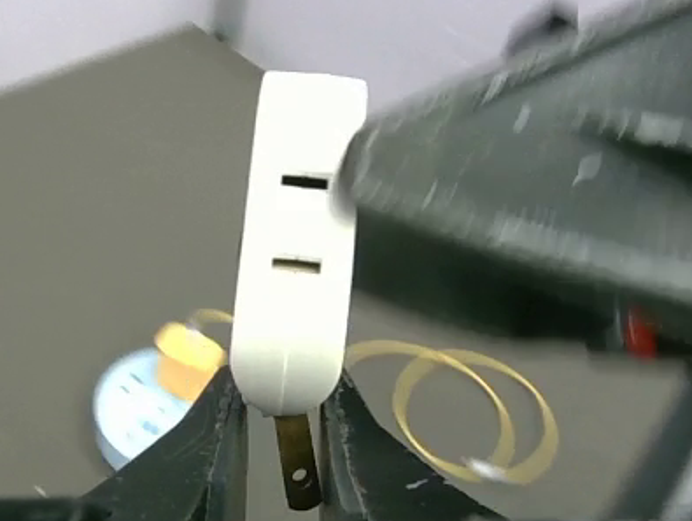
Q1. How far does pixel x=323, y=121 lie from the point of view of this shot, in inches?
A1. Maybe 4 in.

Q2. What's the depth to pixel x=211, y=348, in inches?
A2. It's roughly 18 in from the lens.

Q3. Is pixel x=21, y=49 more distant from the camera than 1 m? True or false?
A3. false

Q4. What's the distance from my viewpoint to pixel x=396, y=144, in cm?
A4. Roughly 10 cm.

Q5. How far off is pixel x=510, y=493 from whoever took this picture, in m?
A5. Around 0.54 m.

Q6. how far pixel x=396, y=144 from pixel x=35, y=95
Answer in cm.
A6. Somewhere around 73 cm.

